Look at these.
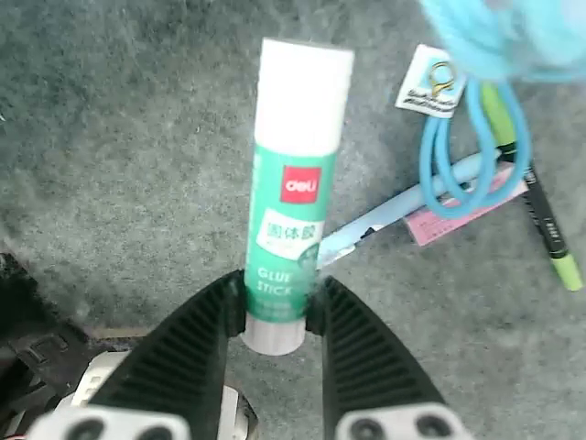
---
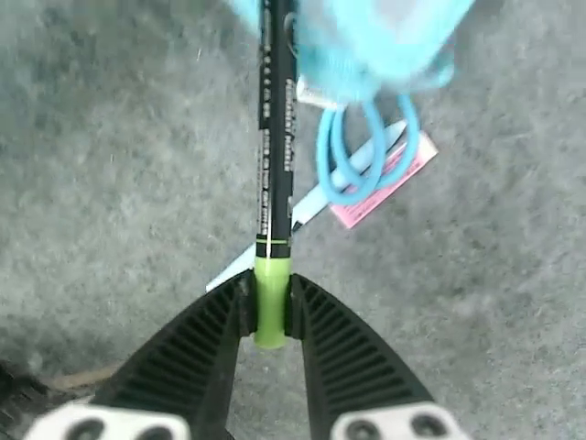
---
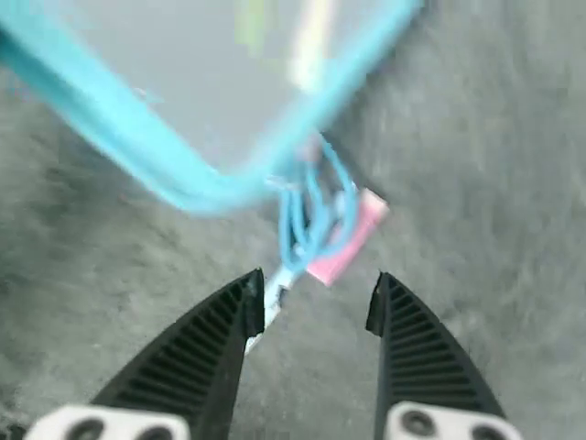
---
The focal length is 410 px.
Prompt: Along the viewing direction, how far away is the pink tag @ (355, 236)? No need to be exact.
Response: 25cm.

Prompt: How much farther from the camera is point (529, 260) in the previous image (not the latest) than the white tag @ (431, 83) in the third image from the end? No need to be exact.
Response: 4cm.

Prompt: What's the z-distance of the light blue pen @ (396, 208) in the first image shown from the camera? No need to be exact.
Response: 23cm.

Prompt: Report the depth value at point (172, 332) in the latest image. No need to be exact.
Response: 10cm.

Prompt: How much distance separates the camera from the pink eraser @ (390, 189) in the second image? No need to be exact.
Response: 23cm.

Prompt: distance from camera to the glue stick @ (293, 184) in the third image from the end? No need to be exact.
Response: 11cm.

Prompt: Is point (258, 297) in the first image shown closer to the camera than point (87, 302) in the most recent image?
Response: Yep.

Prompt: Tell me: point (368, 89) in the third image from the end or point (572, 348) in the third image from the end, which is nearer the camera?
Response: Point (368, 89) in the third image from the end.

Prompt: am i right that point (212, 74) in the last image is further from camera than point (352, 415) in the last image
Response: Nope.

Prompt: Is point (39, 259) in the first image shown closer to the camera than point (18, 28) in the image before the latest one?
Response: Nope.

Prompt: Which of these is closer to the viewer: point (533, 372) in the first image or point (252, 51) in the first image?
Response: Point (252, 51) in the first image.

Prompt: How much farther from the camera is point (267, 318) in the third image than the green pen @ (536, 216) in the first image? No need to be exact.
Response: 4cm.

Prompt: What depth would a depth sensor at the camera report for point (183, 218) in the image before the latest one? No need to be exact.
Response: 23cm.

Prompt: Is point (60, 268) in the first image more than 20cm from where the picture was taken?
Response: Yep.

